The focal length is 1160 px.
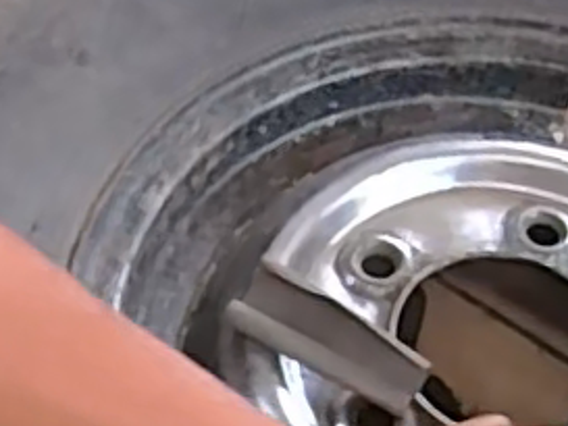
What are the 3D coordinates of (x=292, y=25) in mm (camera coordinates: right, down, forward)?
(5, -109, 700)

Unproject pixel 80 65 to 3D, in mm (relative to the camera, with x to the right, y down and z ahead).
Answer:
(-110, -79, 646)

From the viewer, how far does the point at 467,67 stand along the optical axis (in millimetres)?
713

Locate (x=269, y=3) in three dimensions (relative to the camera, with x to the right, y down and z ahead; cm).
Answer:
(-0.8, -12.2, 70.3)

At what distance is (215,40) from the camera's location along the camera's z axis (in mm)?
684

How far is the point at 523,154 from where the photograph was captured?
661 mm

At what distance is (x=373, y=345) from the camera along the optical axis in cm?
56.2

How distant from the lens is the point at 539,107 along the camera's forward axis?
2.353 feet

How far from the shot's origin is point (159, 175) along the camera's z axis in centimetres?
64.3

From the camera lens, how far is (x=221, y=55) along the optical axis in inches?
26.88

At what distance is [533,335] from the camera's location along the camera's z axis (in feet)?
2.56

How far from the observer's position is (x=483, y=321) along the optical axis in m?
0.79
